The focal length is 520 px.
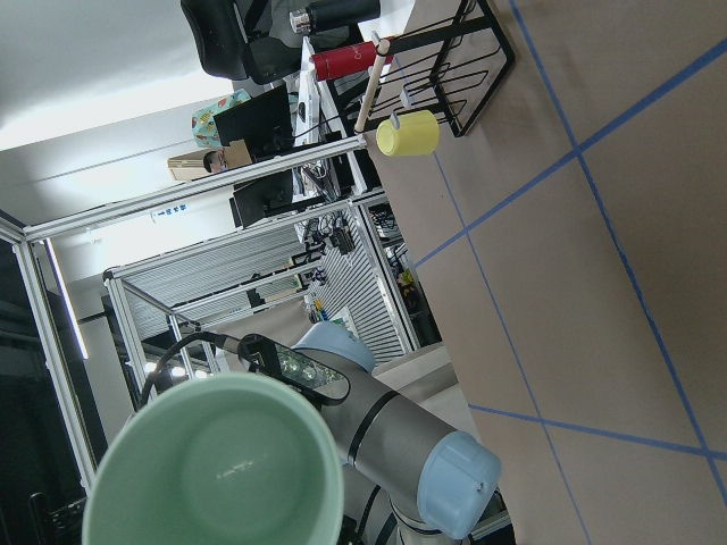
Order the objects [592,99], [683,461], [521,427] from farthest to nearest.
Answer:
[521,427]
[683,461]
[592,99]

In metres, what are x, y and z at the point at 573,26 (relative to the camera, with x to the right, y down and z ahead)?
(0.242, -0.282, 0.604)

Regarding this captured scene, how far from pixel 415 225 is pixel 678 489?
812 mm

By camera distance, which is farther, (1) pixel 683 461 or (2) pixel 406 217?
(2) pixel 406 217

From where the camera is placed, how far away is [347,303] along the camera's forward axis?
111.95 inches

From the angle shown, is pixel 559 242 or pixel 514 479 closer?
pixel 559 242

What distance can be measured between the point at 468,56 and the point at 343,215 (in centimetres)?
139.3

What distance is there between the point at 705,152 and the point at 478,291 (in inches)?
24.67

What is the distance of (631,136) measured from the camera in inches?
22.82

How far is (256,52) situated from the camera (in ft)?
7.509

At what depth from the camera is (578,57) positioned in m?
0.613

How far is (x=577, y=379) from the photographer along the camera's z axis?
853 mm

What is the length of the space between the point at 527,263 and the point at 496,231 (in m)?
0.092

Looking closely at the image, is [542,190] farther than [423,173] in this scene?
No

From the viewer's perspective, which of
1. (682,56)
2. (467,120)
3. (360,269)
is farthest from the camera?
(360,269)

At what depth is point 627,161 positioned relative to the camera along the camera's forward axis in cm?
59.8

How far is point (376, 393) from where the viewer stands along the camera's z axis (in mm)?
478

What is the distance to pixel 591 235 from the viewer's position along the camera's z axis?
702 mm

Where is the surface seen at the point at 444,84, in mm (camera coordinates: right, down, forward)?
(144, -332, 935)

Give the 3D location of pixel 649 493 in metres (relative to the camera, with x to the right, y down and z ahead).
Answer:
(0.420, 0.329, 0.769)

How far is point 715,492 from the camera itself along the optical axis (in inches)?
25.19

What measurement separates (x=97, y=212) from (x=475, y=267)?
0.952m

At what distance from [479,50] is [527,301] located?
425 millimetres
